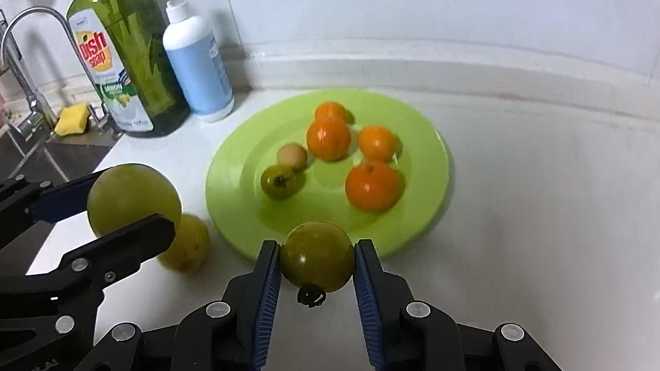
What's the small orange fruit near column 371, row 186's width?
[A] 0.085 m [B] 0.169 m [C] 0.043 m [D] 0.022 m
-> [C]
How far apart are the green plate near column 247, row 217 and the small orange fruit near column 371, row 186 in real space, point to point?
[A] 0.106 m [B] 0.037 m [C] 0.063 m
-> [A]
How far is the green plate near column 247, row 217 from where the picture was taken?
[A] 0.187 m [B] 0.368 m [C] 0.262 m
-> [C]
